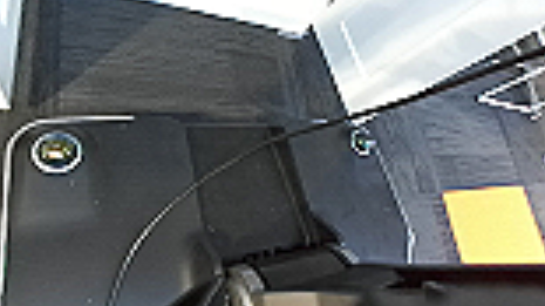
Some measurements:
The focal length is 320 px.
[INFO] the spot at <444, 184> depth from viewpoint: 125.8 cm.
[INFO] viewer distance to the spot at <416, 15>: 79.5 cm.
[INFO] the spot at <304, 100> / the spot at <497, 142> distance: 114.3 cm.
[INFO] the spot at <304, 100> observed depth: 103.8 cm.
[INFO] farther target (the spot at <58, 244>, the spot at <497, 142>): The spot at <497, 142>.
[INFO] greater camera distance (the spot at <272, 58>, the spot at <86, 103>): The spot at <272, 58>.
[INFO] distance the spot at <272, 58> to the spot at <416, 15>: 42.5 cm.
